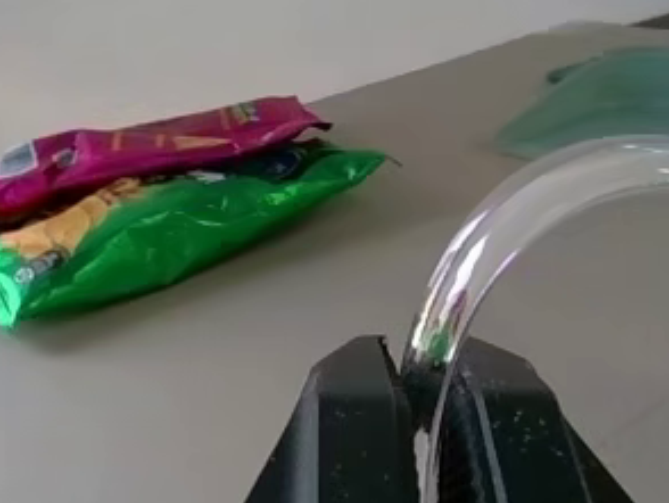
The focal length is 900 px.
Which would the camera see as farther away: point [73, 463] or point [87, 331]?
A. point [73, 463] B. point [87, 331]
B. point [87, 331]
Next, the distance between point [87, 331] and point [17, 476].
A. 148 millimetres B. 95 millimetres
B. 95 millimetres
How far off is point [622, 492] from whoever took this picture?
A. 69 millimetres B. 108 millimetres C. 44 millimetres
A. 69 millimetres
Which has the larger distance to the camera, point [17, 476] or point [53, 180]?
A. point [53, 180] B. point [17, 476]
A. point [53, 180]
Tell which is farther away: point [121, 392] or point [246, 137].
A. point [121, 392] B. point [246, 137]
B. point [246, 137]
